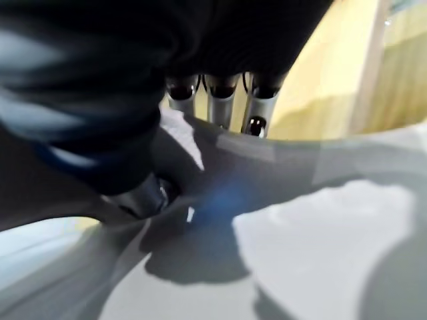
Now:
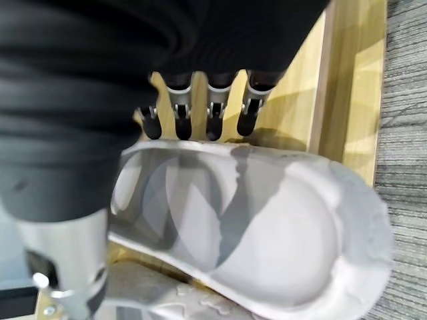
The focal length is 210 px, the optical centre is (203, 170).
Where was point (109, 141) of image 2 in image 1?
on the gripper
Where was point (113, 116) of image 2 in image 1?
on the gripper
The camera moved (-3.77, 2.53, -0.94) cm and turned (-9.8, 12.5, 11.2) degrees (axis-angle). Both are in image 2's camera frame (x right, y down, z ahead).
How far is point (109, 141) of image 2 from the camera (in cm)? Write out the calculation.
Match in image 1: it moves with the camera, so can't triangulate
Depth by eye: about 5.2 cm
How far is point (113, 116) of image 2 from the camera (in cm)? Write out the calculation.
Match in image 1: it moves with the camera, so can't triangulate
Depth by eye: about 5.1 cm
